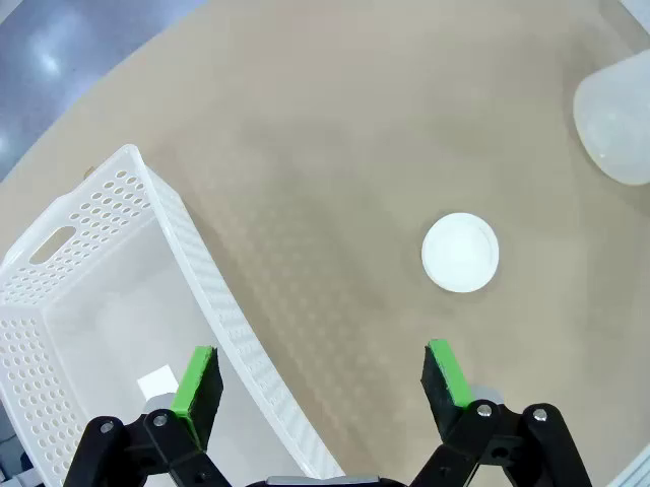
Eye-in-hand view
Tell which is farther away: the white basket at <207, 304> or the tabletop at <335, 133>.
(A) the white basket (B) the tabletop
B
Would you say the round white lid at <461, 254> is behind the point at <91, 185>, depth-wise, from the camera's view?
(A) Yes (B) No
A
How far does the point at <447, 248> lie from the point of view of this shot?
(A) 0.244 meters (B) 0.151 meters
A
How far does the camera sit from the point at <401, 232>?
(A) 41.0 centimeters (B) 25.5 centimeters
B
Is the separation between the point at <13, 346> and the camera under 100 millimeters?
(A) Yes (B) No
B
